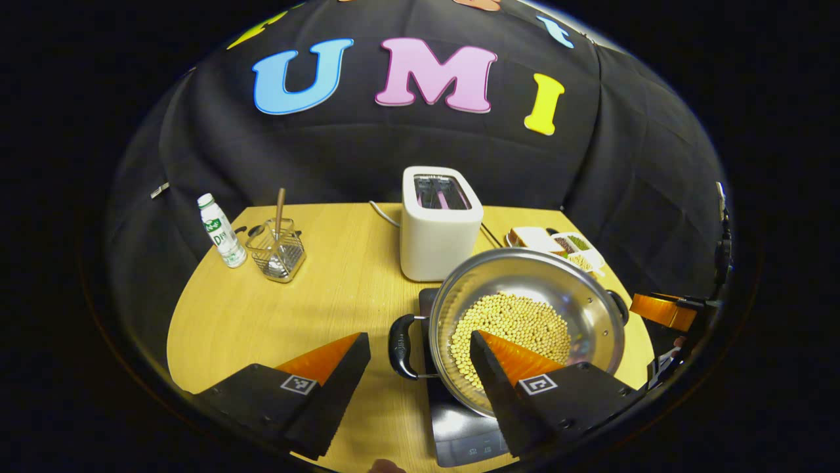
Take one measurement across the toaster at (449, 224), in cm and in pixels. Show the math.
Real size ≈ 11.5 cm
Endpoints: (400, 222), (480, 226)
Apparent size = √((480 - 400)² + (226 - 222)²) = 80 px
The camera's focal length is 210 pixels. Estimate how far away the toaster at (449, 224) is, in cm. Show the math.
Distance from the camera = focal length · real size / apparent size = 210 · 11.5 / 80 = 30.2 cm
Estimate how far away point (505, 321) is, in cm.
26.1
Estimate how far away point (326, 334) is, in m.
0.25
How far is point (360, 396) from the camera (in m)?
0.18
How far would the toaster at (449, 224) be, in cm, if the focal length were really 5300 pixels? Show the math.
Distance from the camera = focal length · real size / apparent size = 5300 · 11.5 / 80 = 761.9 cm
